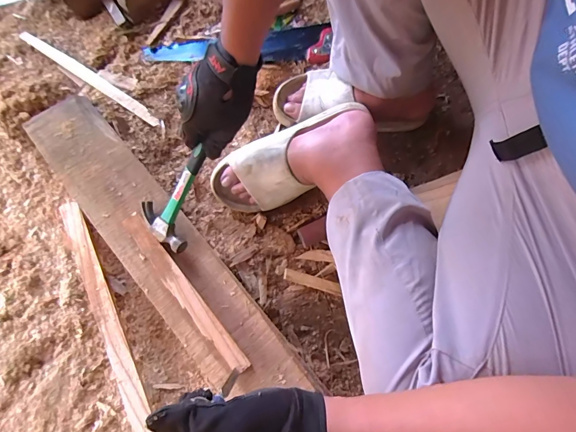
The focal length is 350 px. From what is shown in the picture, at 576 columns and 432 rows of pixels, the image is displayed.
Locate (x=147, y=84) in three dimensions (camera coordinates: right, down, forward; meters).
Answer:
(-0.275, -0.258, 0.688)

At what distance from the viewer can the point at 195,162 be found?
517 mm

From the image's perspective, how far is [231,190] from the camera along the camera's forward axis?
60.1cm

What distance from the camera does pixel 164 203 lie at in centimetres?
58.7

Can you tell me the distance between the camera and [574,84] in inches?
9.81

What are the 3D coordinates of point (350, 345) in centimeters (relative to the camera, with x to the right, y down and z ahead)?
(10.5, 21.8, 58.8)

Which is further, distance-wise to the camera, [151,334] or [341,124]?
[151,334]

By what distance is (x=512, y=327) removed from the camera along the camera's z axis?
315mm

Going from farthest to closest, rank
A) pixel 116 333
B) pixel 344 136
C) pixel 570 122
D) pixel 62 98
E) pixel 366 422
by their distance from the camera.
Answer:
pixel 62 98 > pixel 116 333 > pixel 344 136 > pixel 366 422 > pixel 570 122

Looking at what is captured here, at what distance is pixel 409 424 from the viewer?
27.9 cm

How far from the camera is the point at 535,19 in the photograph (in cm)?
32.6

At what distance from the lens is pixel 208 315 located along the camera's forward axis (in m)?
0.52

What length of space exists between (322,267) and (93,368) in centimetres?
42.1

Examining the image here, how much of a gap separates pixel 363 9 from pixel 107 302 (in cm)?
60.3

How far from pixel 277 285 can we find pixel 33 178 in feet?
1.64

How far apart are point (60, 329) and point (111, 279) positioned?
113mm

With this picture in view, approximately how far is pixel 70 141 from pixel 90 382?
0.41 meters

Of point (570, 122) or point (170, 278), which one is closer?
point (570, 122)

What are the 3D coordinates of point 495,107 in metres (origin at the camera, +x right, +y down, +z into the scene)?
(0.230, -0.120, 0.388)

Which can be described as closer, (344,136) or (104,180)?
(344,136)

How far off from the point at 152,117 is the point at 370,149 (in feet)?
1.35

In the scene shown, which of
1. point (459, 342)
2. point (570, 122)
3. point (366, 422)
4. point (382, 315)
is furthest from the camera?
point (382, 315)

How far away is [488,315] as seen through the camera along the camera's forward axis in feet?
1.07
